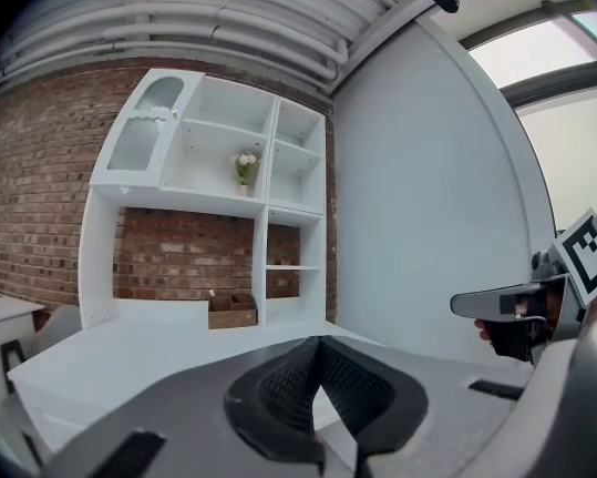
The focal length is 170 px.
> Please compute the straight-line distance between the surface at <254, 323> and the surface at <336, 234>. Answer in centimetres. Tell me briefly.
Best guess: 82.6 centimeters.
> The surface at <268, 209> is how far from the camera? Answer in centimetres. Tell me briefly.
That's 68.4 centimeters.
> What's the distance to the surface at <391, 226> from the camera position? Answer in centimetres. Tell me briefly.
The depth is 79.4 centimeters.
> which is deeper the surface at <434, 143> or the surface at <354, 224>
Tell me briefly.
Farther: the surface at <354, 224>
